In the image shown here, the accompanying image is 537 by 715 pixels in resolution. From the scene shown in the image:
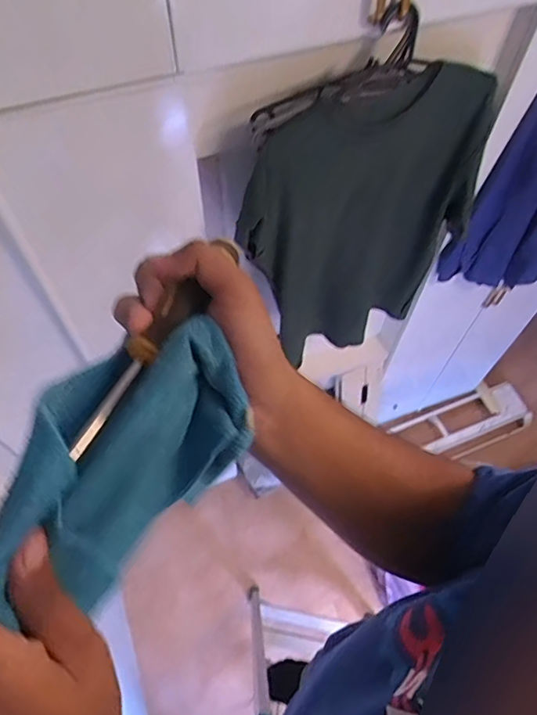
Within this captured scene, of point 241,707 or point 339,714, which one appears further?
point 241,707

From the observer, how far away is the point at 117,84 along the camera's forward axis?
0.797 meters

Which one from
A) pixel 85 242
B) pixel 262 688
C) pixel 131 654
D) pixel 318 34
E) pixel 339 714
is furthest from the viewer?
pixel 131 654

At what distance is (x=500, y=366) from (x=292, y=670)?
1832mm

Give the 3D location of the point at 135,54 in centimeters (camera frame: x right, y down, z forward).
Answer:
(-18.6, -42.4, 74.5)

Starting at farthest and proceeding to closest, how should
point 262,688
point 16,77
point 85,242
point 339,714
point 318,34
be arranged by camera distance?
1. point 262,688
2. point 85,242
3. point 318,34
4. point 16,77
5. point 339,714

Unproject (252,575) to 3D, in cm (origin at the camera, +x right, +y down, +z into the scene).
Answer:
(-7.3, 99.5, 243.0)

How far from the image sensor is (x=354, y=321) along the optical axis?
1.432 m

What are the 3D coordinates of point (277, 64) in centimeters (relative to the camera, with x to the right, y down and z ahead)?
(1.8, -57.8, 105.1)

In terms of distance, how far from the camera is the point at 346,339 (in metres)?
1.474

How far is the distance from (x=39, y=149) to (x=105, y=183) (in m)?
0.119

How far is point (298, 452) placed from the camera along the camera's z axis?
1.198ft

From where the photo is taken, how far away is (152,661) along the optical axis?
1.994 m

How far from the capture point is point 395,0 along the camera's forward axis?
2.548ft

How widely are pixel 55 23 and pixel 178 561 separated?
195.4 cm

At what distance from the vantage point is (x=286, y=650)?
171.2 centimetres

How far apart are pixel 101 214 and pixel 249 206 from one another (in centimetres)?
29.2

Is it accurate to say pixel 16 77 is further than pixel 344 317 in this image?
No

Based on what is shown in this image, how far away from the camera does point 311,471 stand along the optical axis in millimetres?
375

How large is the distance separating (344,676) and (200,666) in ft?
6.581

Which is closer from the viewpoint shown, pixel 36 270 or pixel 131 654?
pixel 36 270

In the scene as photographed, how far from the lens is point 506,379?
2.687 meters

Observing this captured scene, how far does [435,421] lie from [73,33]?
2.319 metres
